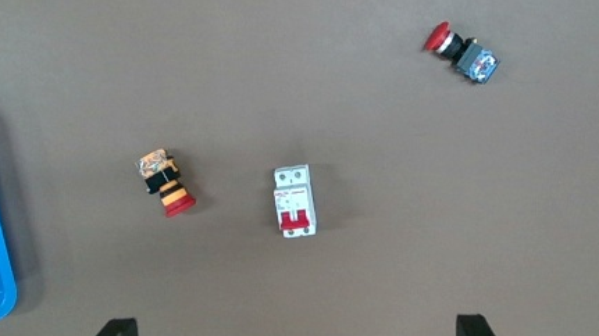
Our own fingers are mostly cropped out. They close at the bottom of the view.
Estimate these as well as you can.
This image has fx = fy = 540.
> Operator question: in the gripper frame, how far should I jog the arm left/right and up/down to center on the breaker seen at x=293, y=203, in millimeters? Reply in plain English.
You'd move 29 mm left and 68 mm down.
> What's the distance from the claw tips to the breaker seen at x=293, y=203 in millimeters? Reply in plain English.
421 mm from the fingertips.
